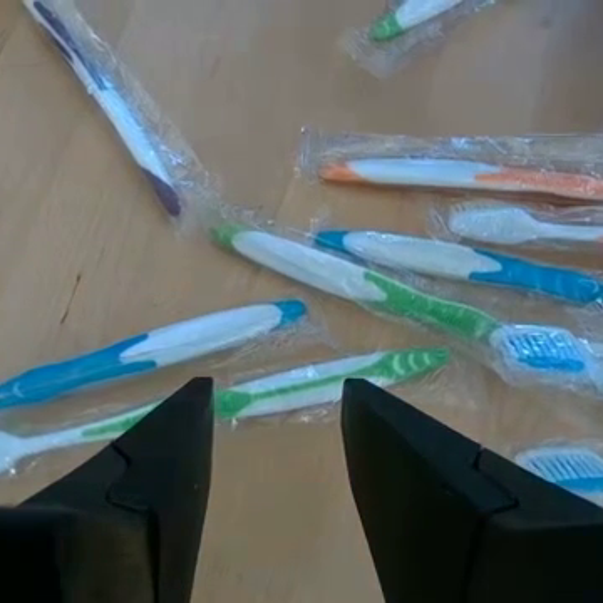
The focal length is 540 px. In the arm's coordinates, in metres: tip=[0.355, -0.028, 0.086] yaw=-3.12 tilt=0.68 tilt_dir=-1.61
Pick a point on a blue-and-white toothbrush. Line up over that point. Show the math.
Blue-and-white toothbrush: pixel (114, 106)
Going straight down, the gripper lands at: (243, 441)
Offset right in the picture ≈ -0.053 m
Offset up in the picture ≈ 0.134 m
Picture right, in the arm's axes = (cos(yaw), sin(yaw)) = (cos(-3.12), sin(-3.12)) = (-1.000, -0.022)
Picture up, in the arm's axes = (-sin(yaw), cos(yaw)) = (0.022, -1.000)
Move = offset right × picture right + offset up × picture up = -0.053 × (-1.000, -0.022) + 0.134 × (0.022, -1.000) = (0.056, -0.133) m
Goal = tip + move = (0.355, -0.028) + (0.056, -0.133) = (0.411, -0.161) m
Length of the move = √(0.056² + (-0.133)²) = 0.144 m
Lined up before the move (within 0.02 m)? 0.144 ≥ 0.02, so no
